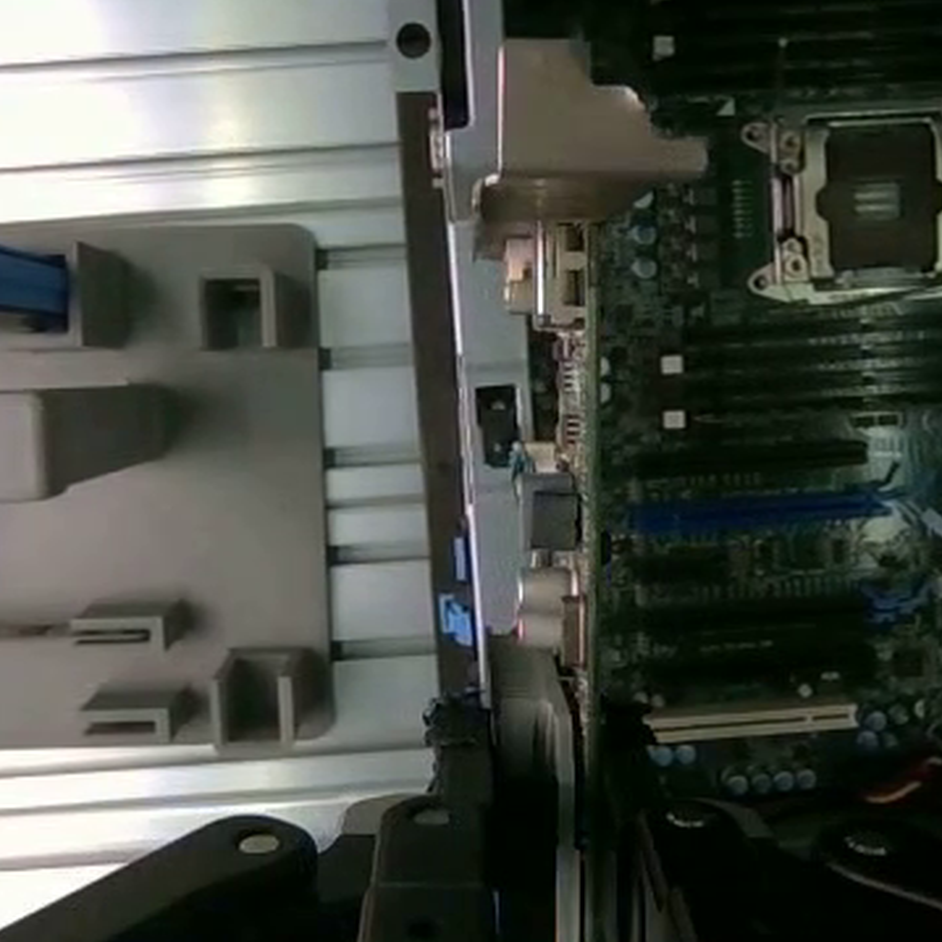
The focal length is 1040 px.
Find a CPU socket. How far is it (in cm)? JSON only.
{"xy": [880, 182], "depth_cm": 39.1}
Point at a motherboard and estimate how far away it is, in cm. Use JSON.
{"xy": [909, 358], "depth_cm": 39.7}
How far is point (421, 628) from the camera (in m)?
0.42
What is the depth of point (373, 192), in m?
0.41
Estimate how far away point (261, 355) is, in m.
0.41
